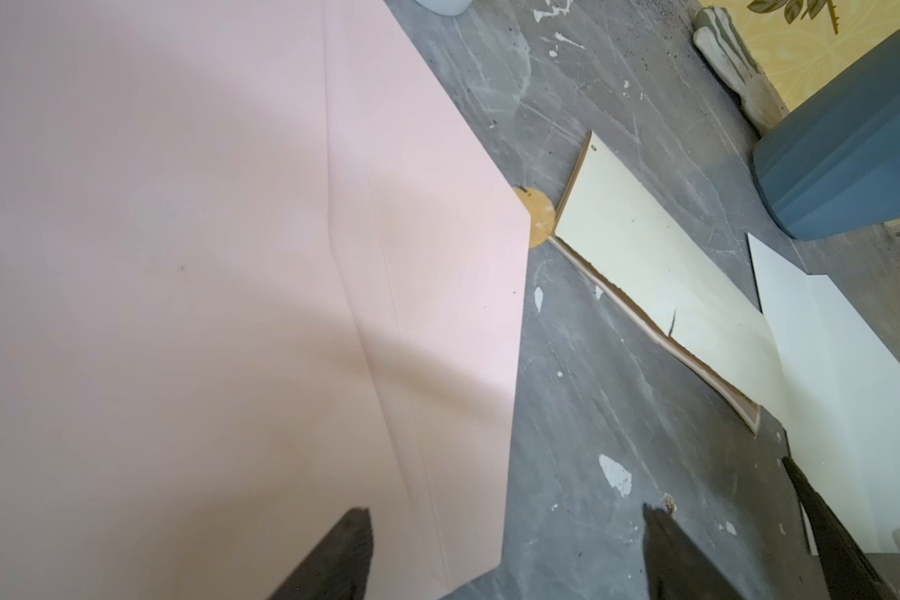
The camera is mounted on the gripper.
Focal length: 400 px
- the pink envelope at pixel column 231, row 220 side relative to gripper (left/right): Left.
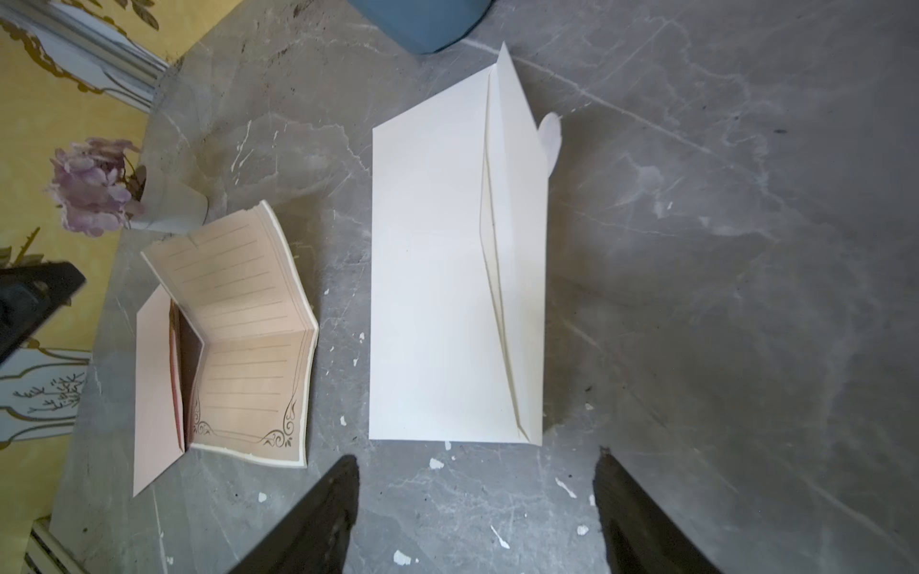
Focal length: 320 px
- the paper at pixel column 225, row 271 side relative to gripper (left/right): Left.
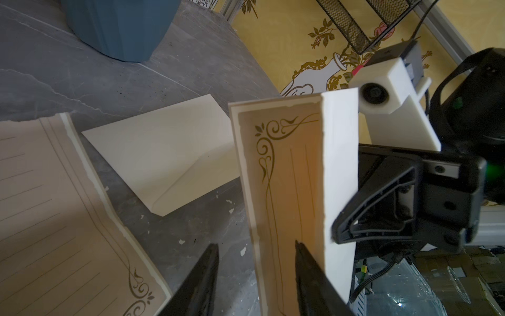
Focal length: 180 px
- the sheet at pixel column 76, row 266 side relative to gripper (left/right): Left.
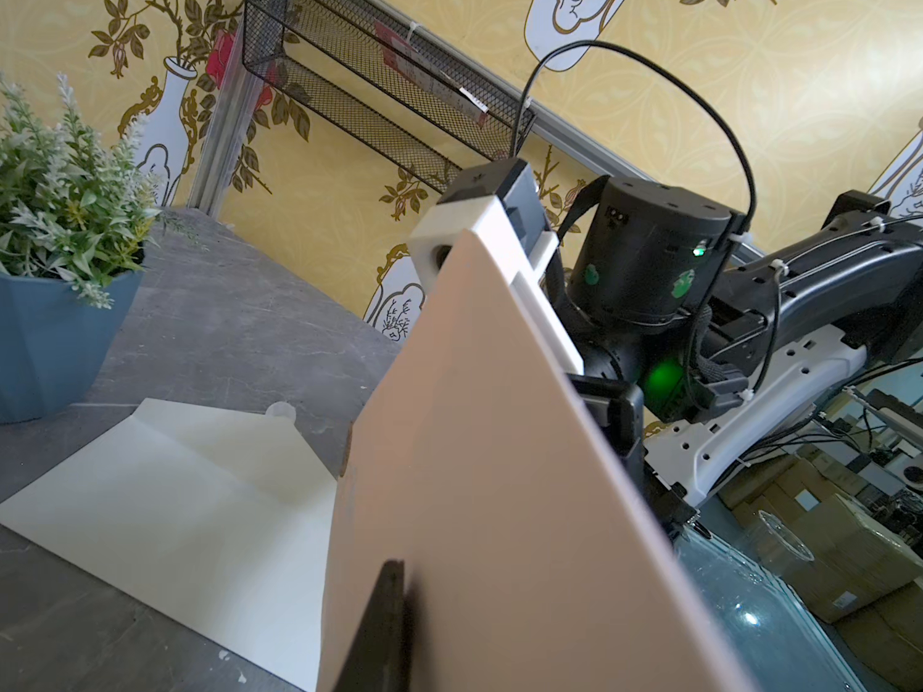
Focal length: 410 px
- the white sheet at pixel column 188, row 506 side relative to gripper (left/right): Left.
